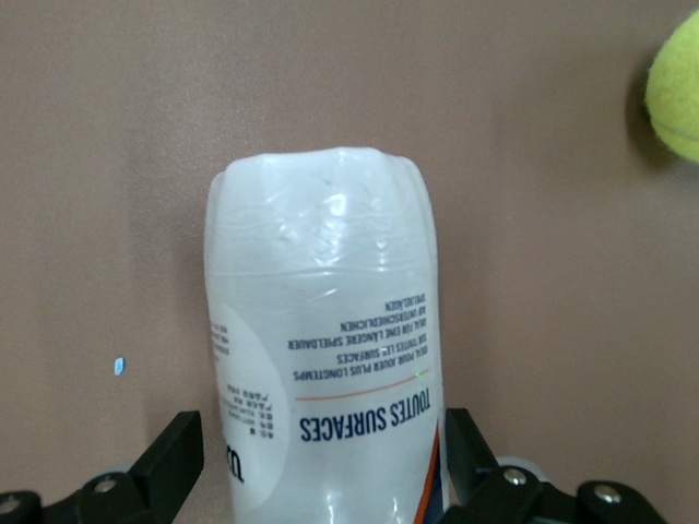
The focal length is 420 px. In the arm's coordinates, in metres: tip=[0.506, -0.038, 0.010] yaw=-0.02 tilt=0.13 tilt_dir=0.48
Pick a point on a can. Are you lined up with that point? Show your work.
Can: pixel (327, 326)
Going straight down, the gripper lands at: (324, 417)
Error right in the picture ≈ -0.002 m
Error up in the picture ≈ 0.045 m
Picture right, in the arm's axes = (cos(yaw), sin(yaw)) = (cos(-0.02), sin(-0.02)) = (1.000, -0.020)
Picture up, in the arm's axes = (-sin(yaw), cos(yaw)) = (0.020, 1.000)
Move = error right × picture right + error up × picture up = -0.002 × (1.000, -0.020) + 0.045 × (0.020, 1.000) = (-0.001, 0.045) m
Target = tip + move = (0.506, -0.038) + (-0.001, 0.045) = (0.505, 0.007) m
Length of the move = √((-0.001)² + 0.045²) = 0.045 m
Lined up (within 0.02 m)? 0.045 ≥ 0.02, so no
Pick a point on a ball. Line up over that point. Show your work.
Ball: pixel (676, 87)
Going straight down, the gripper lands at: (324, 417)
Error right in the picture ≈ 0.137 m
Error up in the picture ≈ 0.126 m
Picture right, in the arm's axes = (cos(yaw), sin(yaw)) = (cos(-0.02), sin(-0.02)) = (1.000, -0.020)
Picture up, in the arm's axes = (-sin(yaw), cos(yaw)) = (0.020, 1.000)
Move = error right × picture right + error up × picture up = 0.137 × (1.000, -0.020) + 0.126 × (0.020, 1.000) = (0.140, 0.123) m
Target = tip + move = (0.506, -0.038) + (0.140, 0.123) = (0.646, 0.085) m
Length of the move = √(0.140² + 0.123²) = 0.186 m
Lined up before moving (within 0.02 m)? 0.186 ≥ 0.02, so no
